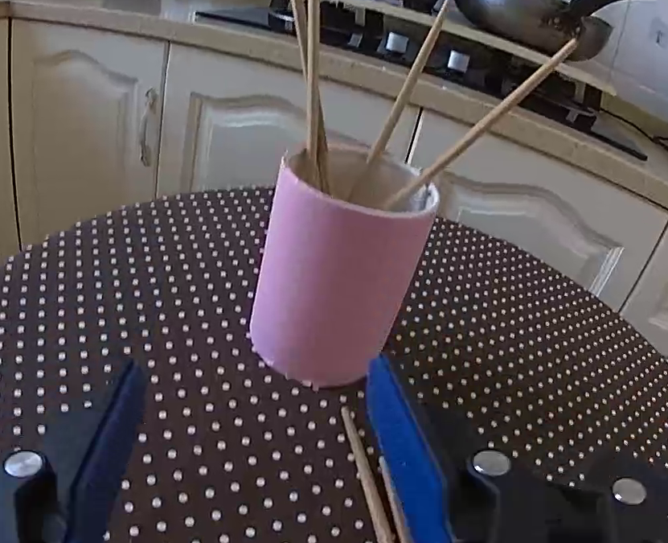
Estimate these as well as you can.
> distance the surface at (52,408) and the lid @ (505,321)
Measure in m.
Not in view.
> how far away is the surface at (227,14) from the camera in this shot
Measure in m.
0.74
